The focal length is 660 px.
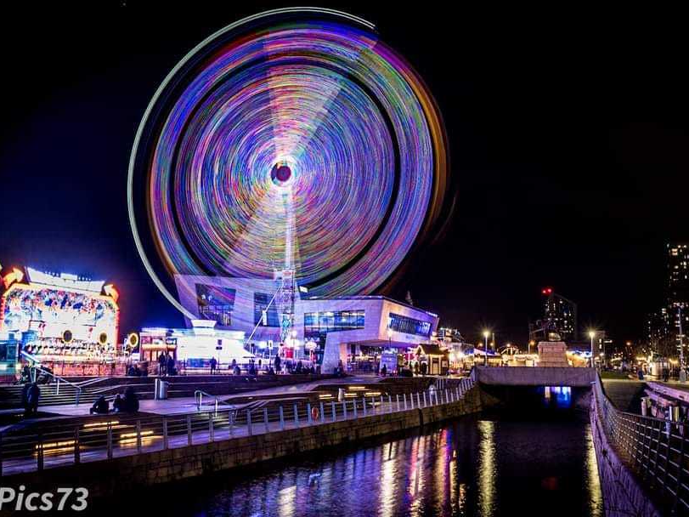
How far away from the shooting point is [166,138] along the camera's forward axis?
5909 centimetres

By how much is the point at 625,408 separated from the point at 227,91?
4247 cm

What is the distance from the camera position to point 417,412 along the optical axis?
143 feet

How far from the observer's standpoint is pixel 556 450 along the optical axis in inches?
1404

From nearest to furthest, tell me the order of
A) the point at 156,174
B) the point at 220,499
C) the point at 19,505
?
the point at 19,505, the point at 220,499, the point at 156,174

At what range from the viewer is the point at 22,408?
89.2 ft

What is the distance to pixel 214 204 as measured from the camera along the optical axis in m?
63.4

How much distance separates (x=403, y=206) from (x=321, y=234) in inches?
387

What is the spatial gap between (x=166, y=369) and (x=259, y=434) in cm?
2285

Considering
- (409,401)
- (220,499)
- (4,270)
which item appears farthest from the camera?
(4,270)

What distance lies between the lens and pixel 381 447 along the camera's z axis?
33669 millimetres

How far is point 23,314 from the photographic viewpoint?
69915 mm

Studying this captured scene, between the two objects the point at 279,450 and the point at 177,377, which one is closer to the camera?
the point at 279,450

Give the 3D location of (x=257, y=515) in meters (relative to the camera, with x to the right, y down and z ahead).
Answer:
(-2.51, 7.46, 19.29)

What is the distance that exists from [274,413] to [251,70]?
126 feet

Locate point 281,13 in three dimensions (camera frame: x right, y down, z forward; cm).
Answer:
(-551, -2159, 5838)

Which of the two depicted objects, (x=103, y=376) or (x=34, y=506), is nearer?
(x=34, y=506)

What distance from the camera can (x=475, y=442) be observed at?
37694mm

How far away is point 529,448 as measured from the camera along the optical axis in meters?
36.1

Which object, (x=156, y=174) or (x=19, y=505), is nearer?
(x=19, y=505)

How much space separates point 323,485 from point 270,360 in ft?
160

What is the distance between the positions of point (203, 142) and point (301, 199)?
43.4 ft

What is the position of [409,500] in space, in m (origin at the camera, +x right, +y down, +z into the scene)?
(2.20, 8.13, 22.09)
